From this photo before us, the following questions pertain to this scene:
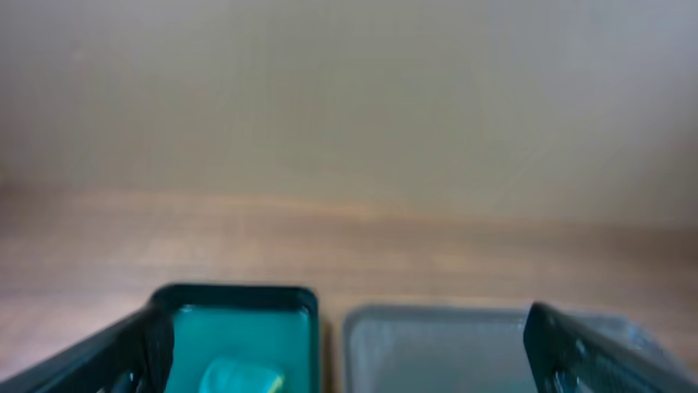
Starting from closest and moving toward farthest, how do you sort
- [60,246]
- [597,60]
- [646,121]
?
1. [60,246]
2. [597,60]
3. [646,121]

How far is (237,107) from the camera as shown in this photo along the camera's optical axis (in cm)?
56.7

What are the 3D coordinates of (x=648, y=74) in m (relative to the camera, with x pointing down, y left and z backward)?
(-0.209, -0.508, -0.595)

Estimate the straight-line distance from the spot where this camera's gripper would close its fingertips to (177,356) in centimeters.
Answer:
35.3

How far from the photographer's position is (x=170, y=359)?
9.6 centimetres

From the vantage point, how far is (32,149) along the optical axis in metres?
0.573

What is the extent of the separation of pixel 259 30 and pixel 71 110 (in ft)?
1.063

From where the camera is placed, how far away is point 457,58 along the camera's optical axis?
0.555 m

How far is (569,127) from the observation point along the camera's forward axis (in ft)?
2.075

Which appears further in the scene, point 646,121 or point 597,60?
point 646,121

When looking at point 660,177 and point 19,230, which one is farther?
point 660,177

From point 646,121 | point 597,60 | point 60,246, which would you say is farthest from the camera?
point 646,121

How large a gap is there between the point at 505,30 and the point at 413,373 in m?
0.504

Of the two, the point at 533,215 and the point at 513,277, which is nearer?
the point at 513,277

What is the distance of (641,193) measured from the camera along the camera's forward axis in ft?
2.377

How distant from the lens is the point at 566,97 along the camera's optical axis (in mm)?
604

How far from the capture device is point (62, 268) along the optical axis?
0.460 meters

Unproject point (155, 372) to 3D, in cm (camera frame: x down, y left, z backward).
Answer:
(4.3, 4.8, -8.7)

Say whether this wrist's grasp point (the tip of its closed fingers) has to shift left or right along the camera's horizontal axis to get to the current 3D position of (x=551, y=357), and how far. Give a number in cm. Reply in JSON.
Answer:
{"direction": "right", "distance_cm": 4.8}

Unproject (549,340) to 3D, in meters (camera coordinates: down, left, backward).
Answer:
(0.034, -0.047, -0.083)

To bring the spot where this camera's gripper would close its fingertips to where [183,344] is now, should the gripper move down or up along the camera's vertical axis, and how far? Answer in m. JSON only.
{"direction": "down", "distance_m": 0.125}

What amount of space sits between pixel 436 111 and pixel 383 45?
0.470 feet

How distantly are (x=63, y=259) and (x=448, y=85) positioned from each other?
0.618m

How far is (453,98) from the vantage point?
588 mm

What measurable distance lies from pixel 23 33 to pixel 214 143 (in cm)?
28.4

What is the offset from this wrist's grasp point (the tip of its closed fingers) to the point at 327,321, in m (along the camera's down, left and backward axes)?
(0.118, 0.026, -0.340)

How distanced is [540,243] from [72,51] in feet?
2.683
